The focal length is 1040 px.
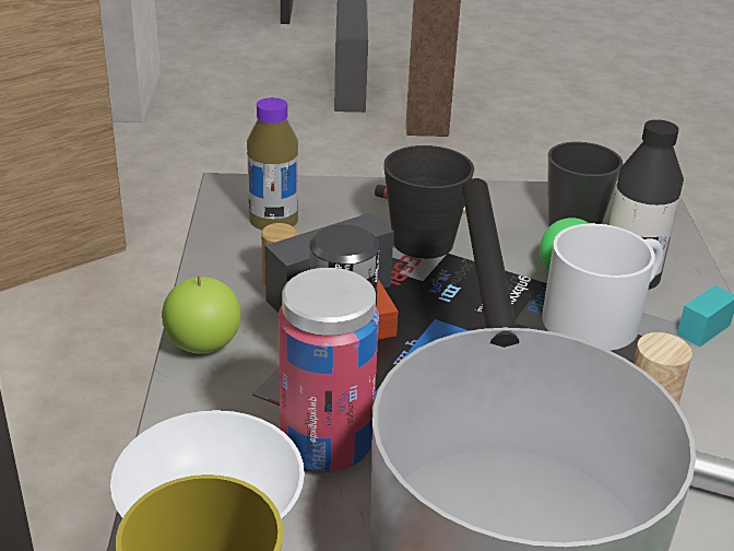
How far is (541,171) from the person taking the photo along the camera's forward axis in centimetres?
264.0

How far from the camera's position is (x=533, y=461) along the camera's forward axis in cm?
78.2

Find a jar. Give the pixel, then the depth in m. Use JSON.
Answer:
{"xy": [328, 366], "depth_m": 0.709}

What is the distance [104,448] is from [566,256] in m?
1.069

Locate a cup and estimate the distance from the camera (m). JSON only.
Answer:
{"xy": [426, 207], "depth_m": 0.975}

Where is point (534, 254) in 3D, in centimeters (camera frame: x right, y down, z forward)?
(16.7, -2.1, 103.4)

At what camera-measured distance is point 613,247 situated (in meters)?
0.939

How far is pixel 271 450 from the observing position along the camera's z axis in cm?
75.8

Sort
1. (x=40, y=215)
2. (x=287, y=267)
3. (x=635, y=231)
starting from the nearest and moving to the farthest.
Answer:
(x=287, y=267)
(x=635, y=231)
(x=40, y=215)

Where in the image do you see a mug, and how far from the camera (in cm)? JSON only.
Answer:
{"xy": [595, 295], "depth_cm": 87.5}

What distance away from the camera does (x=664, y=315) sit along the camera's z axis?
955 millimetres

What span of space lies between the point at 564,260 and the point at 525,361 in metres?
0.163

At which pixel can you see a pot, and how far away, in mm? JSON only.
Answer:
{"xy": [523, 436], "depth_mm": 782}

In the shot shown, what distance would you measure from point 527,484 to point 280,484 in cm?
18.0

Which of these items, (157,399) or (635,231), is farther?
(635,231)

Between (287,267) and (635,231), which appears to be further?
(635,231)

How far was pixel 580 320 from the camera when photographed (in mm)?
893

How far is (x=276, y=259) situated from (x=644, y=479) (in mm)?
362

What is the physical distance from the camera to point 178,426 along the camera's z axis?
764 mm

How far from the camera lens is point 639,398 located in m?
0.706

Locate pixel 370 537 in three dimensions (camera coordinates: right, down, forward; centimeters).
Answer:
(0.3, 17.6, 70.0)
